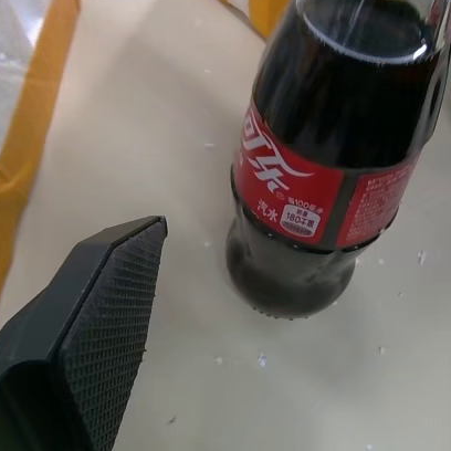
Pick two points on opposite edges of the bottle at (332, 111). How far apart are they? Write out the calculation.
Actual span ~ 4.9 cm
Edge pixels: (253, 90), (428, 138)
Span in pixels = sqrt((428 - 253)**2 + (138 - 90)**2) = 181 px
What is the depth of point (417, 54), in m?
0.095
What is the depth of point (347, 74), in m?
0.096
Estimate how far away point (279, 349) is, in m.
0.182
